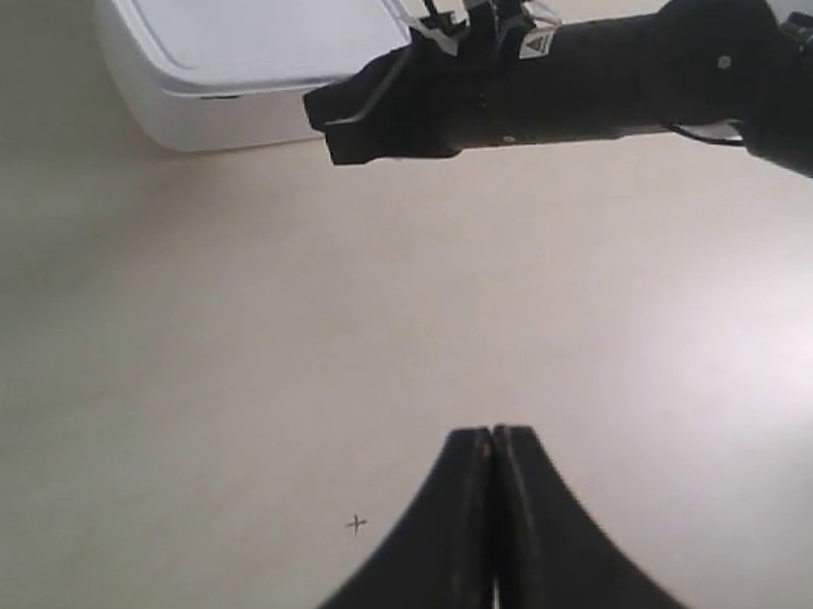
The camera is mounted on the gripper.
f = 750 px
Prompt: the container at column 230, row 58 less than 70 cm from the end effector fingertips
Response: Yes

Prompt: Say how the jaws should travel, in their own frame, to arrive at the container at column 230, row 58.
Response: Left: 14.7 cm, then up: 4.1 cm, then forward: 35.0 cm

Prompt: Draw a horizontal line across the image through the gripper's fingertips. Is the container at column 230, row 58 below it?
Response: No

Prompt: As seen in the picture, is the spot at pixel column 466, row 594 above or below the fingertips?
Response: Below

